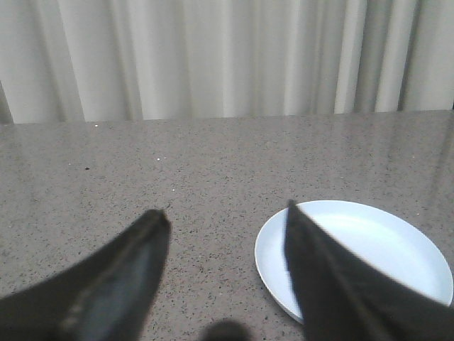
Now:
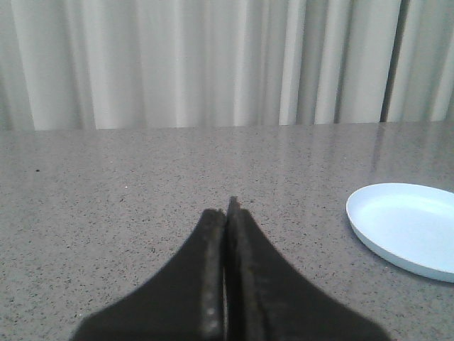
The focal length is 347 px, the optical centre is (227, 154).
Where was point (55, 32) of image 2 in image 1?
[100, 21]
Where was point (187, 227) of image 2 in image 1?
[236, 242]
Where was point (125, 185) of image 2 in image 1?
[172, 188]
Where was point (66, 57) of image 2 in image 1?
[112, 47]
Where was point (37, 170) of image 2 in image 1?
[87, 168]
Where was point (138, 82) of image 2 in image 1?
[184, 71]
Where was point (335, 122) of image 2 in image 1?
[400, 109]
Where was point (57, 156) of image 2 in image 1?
[106, 152]
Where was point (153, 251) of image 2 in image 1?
[201, 271]
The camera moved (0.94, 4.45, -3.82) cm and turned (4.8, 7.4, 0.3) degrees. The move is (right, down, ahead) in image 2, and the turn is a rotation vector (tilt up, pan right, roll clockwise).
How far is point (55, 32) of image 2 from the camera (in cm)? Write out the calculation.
Match in image 1: (100, 21)
Lens distortion: small
Corrected for the turn = (100, 21) rotated by (-4.8, -7.4, -0.3) degrees = (50, 48)
Shift in y = 48 − 32 = 16 px
Pixels from centre = 48 − 154 = -106 px
Depth = (focal length × move down − pixels from centre × move ahead) ÷ shift = (347 × 4.45 − (-106) × (-3.82)) ÷ 16 = (1544.15 − 404.92) ÷ 16 = 1139.23 ÷ 16 = 71.2 cm
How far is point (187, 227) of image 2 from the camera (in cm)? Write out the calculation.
Match in image 1: (236, 242)
Lens distortion: small
Corrected for the turn = (236, 242) rotated by (-4.8, -7.4, -0.3) degrees = (191, 274)
Shift in y = 274 − 227 = 47 px
Pixels from centre = 274 − 154 = 120 px
Depth = (focal length × move down − pixels from centre × move ahead) ÷ shift = (347 × 4.45 − 120 × (-3.82)) ÷ 47 = (1544.15 − (-458.4)) ÷ 47 = 2002.55 ÷ 47 = 42.6 cm
